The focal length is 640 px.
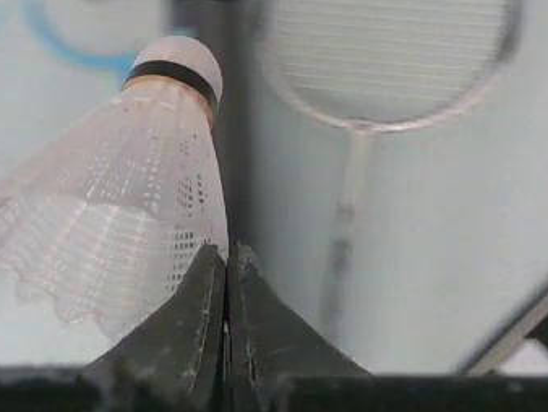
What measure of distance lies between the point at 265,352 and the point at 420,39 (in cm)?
43.2

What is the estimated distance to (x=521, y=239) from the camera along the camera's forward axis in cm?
43.1

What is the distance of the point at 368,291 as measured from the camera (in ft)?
1.443

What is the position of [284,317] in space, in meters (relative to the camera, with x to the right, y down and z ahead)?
(0.001, 0.017, 0.099)

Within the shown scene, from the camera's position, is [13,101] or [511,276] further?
[13,101]

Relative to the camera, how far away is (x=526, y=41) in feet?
1.521

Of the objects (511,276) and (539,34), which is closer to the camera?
(511,276)

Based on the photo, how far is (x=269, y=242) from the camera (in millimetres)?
460

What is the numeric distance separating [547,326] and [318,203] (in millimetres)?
167

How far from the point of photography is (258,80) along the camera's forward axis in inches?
19.25

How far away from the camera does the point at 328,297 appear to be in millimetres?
440

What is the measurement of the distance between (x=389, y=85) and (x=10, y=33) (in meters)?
0.336

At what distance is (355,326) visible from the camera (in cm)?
43.5

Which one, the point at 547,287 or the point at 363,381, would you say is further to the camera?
the point at 547,287

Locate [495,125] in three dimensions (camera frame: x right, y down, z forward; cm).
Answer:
(15.5, -5.7, 45.3)

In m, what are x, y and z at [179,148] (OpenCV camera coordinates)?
(-0.024, -0.014, 0.156)

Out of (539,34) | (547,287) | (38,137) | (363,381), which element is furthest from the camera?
(38,137)

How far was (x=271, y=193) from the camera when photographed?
468mm

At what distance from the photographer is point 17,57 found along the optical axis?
1.771ft

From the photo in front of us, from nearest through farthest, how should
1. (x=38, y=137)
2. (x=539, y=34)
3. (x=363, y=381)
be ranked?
(x=363, y=381) < (x=539, y=34) < (x=38, y=137)

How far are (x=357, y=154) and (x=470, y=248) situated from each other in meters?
0.101

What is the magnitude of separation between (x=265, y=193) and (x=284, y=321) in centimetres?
37.3

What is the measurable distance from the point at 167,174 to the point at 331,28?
368 millimetres
